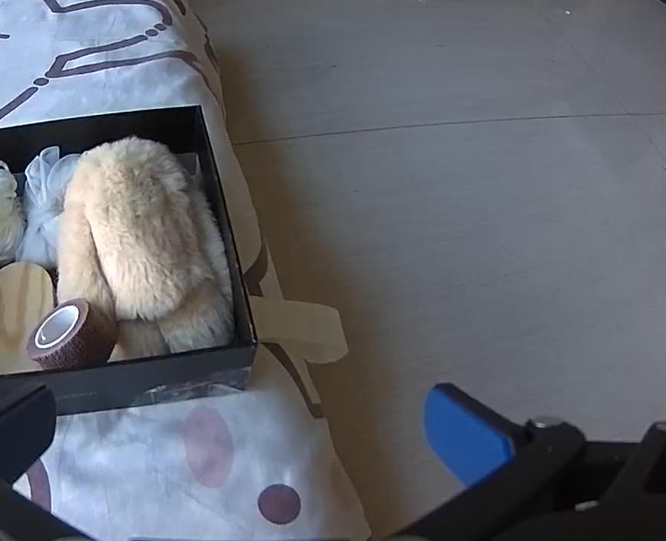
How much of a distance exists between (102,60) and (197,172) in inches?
7.86

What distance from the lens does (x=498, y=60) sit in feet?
3.01

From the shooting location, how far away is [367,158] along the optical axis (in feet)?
2.35

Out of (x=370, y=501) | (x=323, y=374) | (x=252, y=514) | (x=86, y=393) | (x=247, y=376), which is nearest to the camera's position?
(x=86, y=393)

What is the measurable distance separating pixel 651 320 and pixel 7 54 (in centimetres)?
82.1

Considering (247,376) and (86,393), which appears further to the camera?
(247,376)

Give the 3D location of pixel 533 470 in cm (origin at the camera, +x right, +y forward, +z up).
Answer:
(3.0, 7.7, -2.9)

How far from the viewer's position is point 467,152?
76.5 cm

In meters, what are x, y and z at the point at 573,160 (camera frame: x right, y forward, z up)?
(0.373, 0.812, 0.162)

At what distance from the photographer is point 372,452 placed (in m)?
0.52

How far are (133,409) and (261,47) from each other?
0.64 meters

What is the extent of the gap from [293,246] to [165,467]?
351mm

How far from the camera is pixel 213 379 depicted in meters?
0.31

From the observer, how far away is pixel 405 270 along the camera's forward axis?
2.088 feet

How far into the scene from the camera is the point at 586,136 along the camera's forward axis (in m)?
0.85

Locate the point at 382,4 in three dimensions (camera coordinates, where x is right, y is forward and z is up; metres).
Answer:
(0.100, 0.944, 0.472)

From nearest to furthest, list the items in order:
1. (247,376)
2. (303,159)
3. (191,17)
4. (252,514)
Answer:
1. (252,514)
2. (247,376)
3. (191,17)
4. (303,159)

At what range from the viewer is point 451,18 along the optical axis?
96.7cm

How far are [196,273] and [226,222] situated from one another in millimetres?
36

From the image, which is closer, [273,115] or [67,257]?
[67,257]

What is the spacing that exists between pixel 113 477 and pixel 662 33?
1518 mm

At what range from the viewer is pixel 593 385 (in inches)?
23.98

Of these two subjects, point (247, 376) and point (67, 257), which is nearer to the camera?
point (67, 257)
